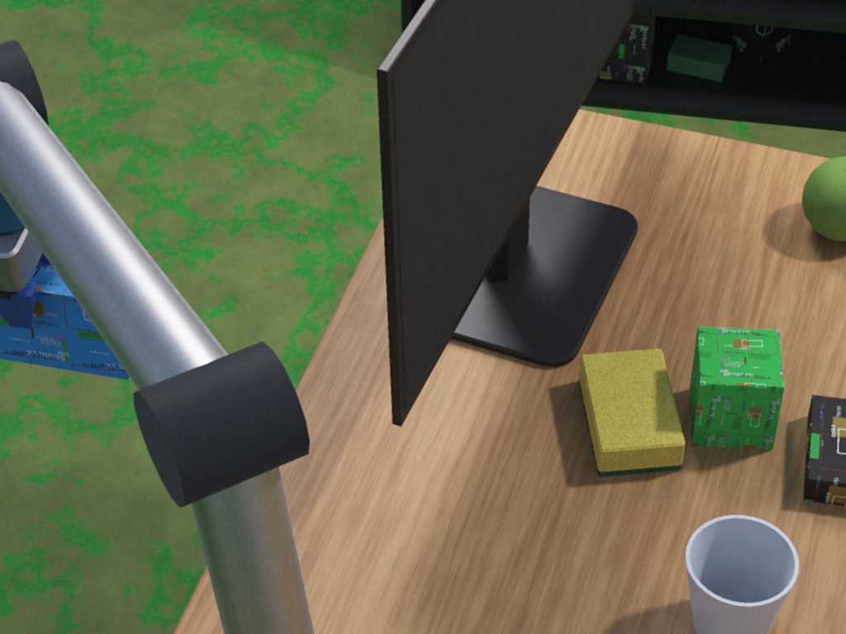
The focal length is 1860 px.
**Question:** Range to the monitor at <478, 177>?
**Answer:** about 1.53 m

**Question:** Range to the sponge at <630, 413>?
**Answer:** about 1.61 m

**Question:** Range to the box at <736, 388>?
**Answer:** about 1.57 m

